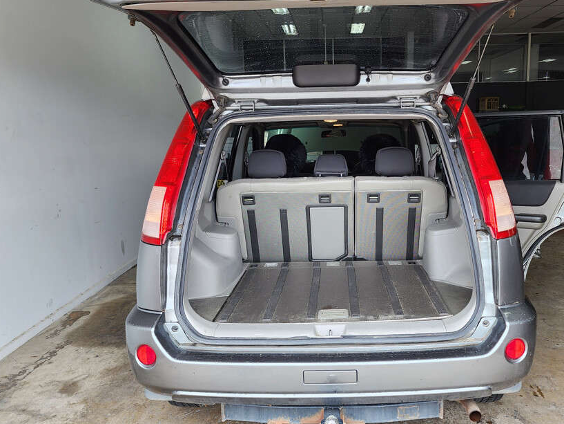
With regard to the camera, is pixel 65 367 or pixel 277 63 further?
pixel 65 367

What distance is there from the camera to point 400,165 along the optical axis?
2.75 metres

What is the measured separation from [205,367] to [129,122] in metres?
3.81

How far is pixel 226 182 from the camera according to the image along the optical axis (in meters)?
3.15

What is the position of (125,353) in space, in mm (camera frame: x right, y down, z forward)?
(-999, 916, 3055)

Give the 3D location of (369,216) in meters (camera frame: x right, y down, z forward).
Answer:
(0.56, 0.03, 2.75)

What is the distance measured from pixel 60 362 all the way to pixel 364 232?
2.10 metres

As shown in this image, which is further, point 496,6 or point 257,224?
point 257,224

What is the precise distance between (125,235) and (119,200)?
0.38 metres

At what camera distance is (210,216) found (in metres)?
2.75

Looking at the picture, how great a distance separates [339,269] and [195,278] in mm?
883

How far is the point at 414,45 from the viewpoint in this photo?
74.7 inches

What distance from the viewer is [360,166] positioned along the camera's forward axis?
370 centimetres

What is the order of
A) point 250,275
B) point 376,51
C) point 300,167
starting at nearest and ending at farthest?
point 376,51, point 250,275, point 300,167

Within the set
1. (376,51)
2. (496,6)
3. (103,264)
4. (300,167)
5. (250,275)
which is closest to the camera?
(496,6)

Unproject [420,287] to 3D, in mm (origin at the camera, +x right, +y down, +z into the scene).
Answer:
(730, 396, 2282)

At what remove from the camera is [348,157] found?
394 cm

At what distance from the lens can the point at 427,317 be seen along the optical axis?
188cm

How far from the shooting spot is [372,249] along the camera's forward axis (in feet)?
9.24

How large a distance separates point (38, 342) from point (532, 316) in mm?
3184

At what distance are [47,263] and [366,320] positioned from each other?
8.80ft

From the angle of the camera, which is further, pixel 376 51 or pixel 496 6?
pixel 376 51

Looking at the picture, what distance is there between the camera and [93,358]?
3.03 meters
